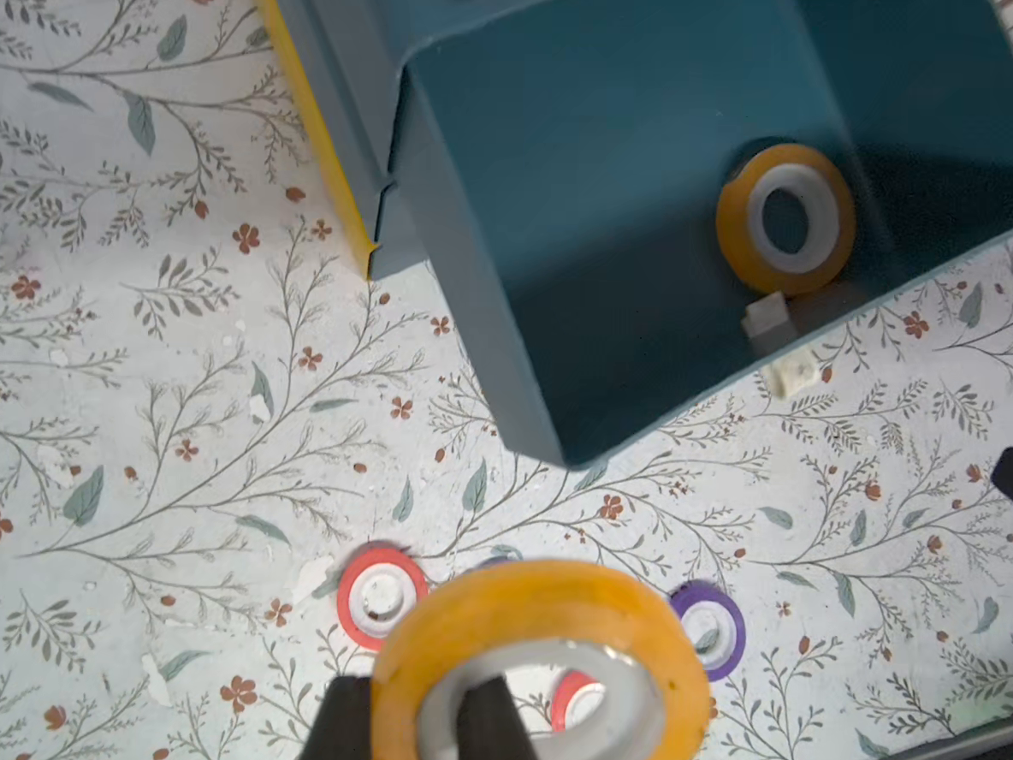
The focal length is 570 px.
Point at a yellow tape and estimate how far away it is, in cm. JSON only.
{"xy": [740, 234], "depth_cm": 22.0}
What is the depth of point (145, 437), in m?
0.33
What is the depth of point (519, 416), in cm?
17.1
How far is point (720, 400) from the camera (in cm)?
37.5
